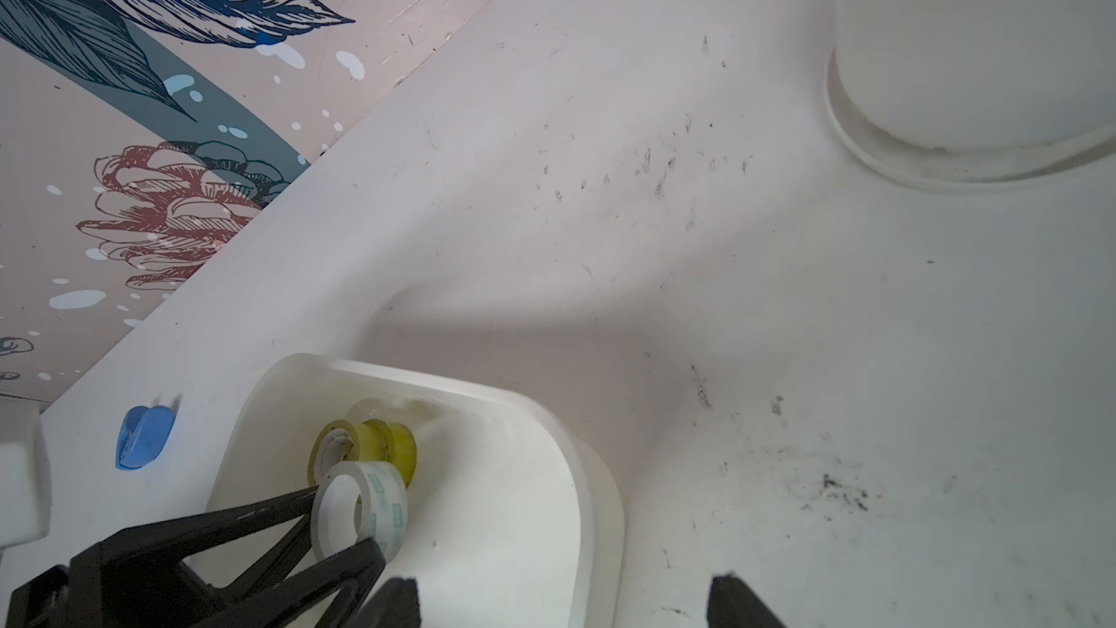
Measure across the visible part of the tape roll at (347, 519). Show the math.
True size ≈ 4.5 cm
Opposite edges: (312, 510), (407, 512)
Size in the image = √((407 − 312)² + (512 − 510)²) = 95 px
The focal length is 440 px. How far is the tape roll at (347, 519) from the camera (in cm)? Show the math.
Depth = focal length × true size ÷ size in the image = 440 × 4.5 ÷ 95 = 20.8 cm
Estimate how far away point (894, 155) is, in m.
0.183
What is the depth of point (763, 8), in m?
0.249
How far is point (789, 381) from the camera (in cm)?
19.2
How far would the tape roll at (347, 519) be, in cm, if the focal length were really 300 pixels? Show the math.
Depth = focal length × true size ÷ size in the image = 300 × 4.5 ÷ 95 = 14.2 cm
